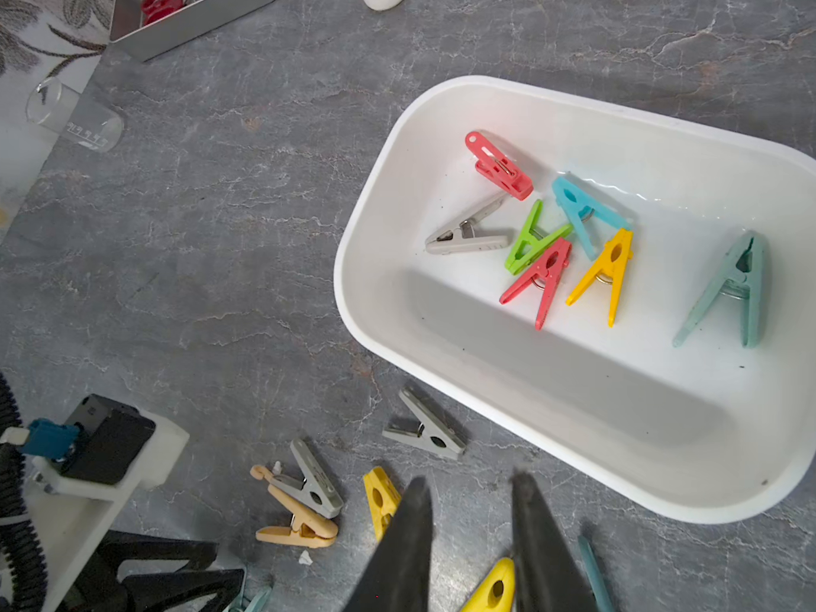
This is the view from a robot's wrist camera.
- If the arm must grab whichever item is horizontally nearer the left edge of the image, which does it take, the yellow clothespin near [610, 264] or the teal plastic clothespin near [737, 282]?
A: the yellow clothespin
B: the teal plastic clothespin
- A: the yellow clothespin
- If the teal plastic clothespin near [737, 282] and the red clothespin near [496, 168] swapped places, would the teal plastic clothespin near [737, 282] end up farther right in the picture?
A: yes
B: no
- B: no
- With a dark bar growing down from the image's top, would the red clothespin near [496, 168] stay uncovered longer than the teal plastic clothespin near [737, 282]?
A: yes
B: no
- B: no
